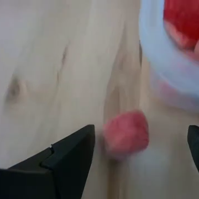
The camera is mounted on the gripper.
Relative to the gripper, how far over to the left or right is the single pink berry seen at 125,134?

My estimate is 0.010 m left.

